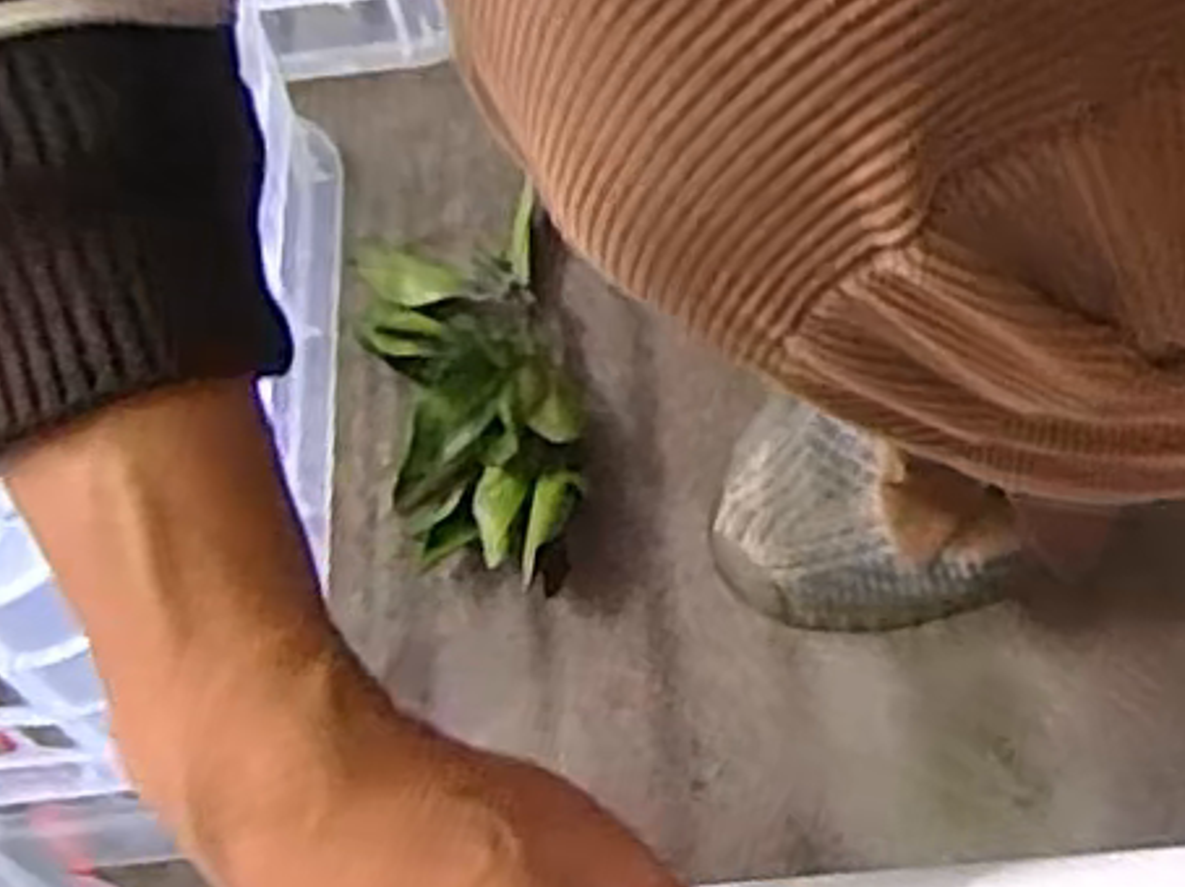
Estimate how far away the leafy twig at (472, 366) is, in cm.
54.0
